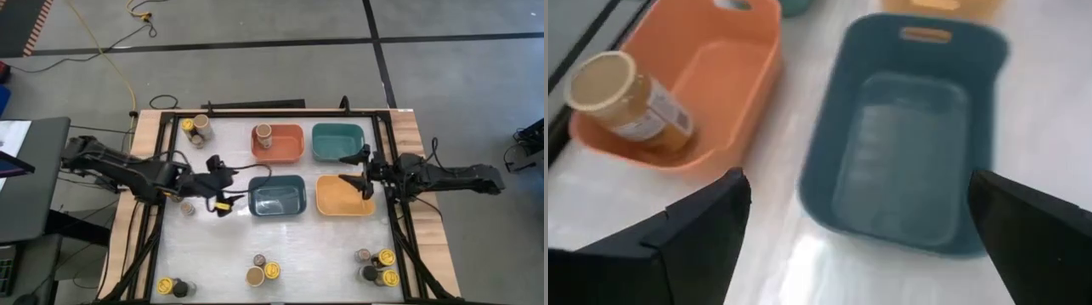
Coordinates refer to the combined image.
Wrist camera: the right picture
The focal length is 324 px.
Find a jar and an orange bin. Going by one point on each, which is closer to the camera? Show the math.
Jar: pixel (625, 101), depth ≈ 25.0 cm
Orange bin: pixel (738, 62), depth ≈ 39.4 cm
Comparison: 25.0 < 39.4
Answer: jar
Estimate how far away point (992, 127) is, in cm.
26.6
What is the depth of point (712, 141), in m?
0.346
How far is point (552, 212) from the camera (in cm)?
33.3
